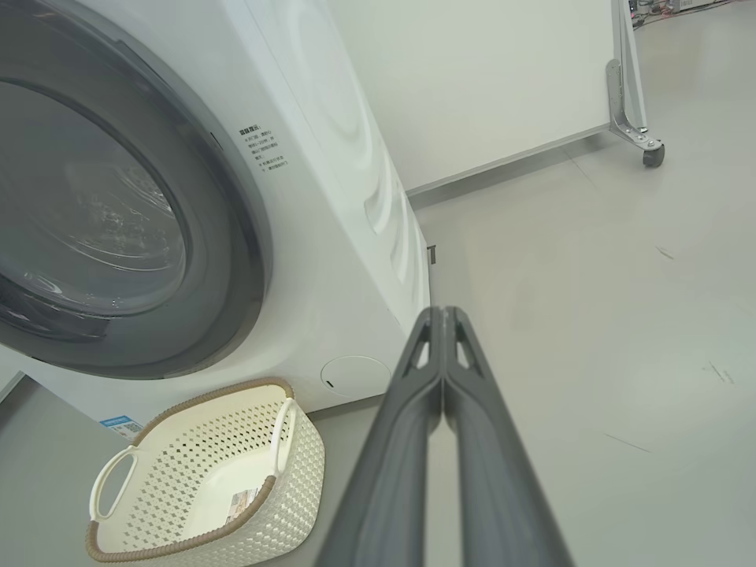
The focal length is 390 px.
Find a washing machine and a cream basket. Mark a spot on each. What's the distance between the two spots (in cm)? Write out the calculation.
Washing machine: at (177, 245), depth ≈ 48.5 cm
Cream basket: at (233, 443), depth ≈ 66.2 cm
Offset in the image plane ≈ 31.3 cm
Depth offset = 66.2 − 48.5 = 17.7 cm
Distance = √(offset in the image plane² + depth offset²) = √(31.3² + 17.7²) = 36.0 cm
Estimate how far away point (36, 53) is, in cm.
31.1
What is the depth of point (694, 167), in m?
0.897
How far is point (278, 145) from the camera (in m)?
0.386
